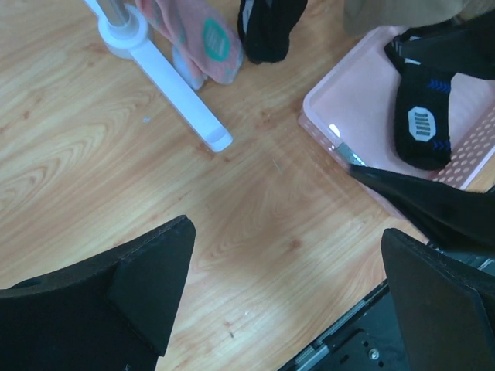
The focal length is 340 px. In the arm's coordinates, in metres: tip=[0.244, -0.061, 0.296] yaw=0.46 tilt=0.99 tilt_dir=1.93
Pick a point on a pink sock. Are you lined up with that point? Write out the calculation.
Pink sock: at (185, 19)
Spot straight below the gripper: (252, 225)
Error right in the picture ≈ -0.079 m
Error up in the picture ≈ 0.208 m
Picture right, in the arm's axes = (cos(yaw), sin(yaw)) = (cos(0.46), sin(0.46)) = (0.896, 0.444)
Picture up, in the arm's axes = (-sin(yaw), cos(yaw)) = (-0.444, 0.896)
Move = error right × picture right + error up × picture up = -0.079 × (0.896, 0.444) + 0.208 × (-0.444, 0.896) = (-0.163, 0.151) m
Goal = tip + move = (0.244, -0.061) + (-0.163, 0.151) = (0.081, 0.090) m
Distance to move = √((-0.163)² + 0.151²) = 0.222 m
Lined up (within 0.02 m)? 0.222 ≥ 0.02, so no
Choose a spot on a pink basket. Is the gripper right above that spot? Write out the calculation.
Pink basket: at (346, 115)
Spot straight below the gripper: (252, 225)
Error right in the picture ≈ 0.125 m
Error up in the picture ≈ 0.153 m
Picture right, in the arm's axes = (cos(yaw), sin(yaw)) = (cos(0.46), sin(0.46)) = (0.896, 0.444)
Picture up, in the arm's axes = (-sin(yaw), cos(yaw)) = (-0.444, 0.896)
Move = error right × picture right + error up × picture up = 0.125 × (0.896, 0.444) + 0.153 × (-0.444, 0.896) = (0.044, 0.193) m
Goal = tip + move = (0.244, -0.061) + (0.044, 0.193) = (0.288, 0.132) m
Distance to move = √(0.044² + 0.193²) = 0.198 m
Lined up (within 0.02 m)? 0.198 ≥ 0.02, so no
